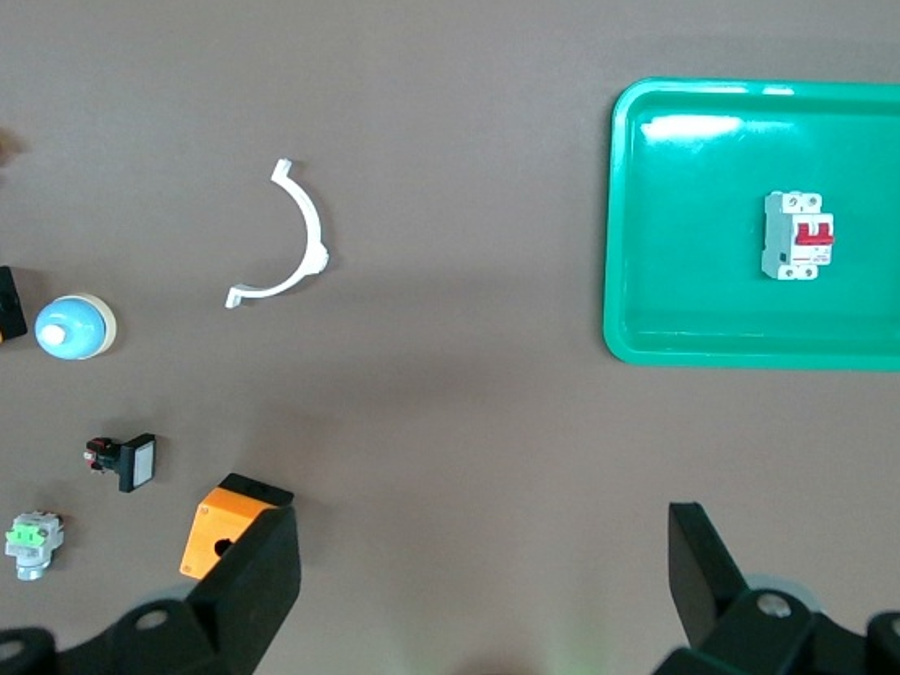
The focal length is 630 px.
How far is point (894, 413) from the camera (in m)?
0.633
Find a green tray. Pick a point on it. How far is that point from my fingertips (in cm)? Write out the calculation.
Where the fingertips would meet: pixel (483, 516), depth ~ 16.4 cm
Green tray: pixel (635, 332), depth ~ 61.3 cm
Forward = object depth - fingertip depth = 61.3 - 16.4 = 44.9 cm
Right of the fingertips ~ 11.8 cm
Down from the fingertips ~ -1.6 cm
Straight-line distance = sqrt(forward**2 + right**2 + down**2) = sqrt(44.9**2 + 11.8**2 + (-1.6)**2) = 46.5 cm
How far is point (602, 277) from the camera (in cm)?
61.1
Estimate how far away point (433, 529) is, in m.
0.658
